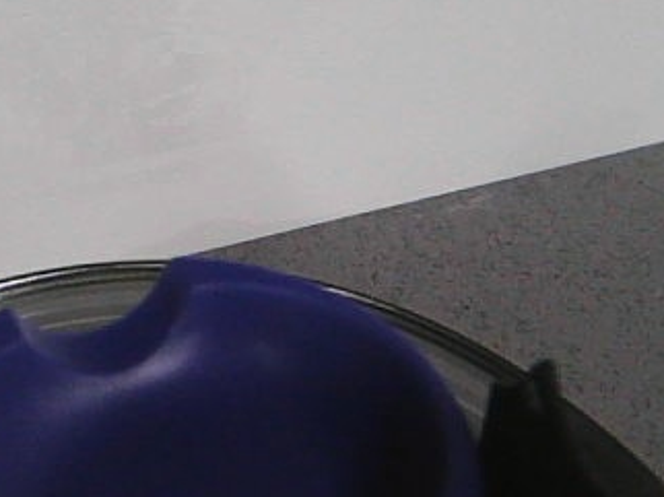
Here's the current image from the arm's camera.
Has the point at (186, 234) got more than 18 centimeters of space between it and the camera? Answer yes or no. Yes.
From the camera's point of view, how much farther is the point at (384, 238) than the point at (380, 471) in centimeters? 35.0 centimeters.
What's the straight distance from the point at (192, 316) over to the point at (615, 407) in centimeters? 30.8 centimeters.
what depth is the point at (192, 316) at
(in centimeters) 12.2 centimeters.
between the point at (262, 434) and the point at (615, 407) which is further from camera The point at (615, 407).
